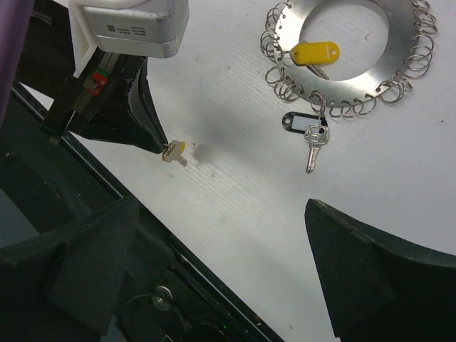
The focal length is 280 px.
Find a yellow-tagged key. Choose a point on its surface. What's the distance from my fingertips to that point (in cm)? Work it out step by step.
Where the fingertips would meet: at (221, 205), depth ≈ 14.9 cm
Yellow-tagged key: at (323, 53), depth ≈ 29.4 cm
Forward = object depth - fingertip depth = 29.4 - 14.9 = 14.5 cm
Right of the fingertips ≈ 10.6 cm
Down from the fingertips ≈ -14.2 cm
Total distance = √(forward² + right² + down²) = √(14.5² + 10.6² + (-14.2)²) = 22.9 cm
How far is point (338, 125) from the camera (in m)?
0.30
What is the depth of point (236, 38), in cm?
33.3
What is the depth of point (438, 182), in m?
0.27
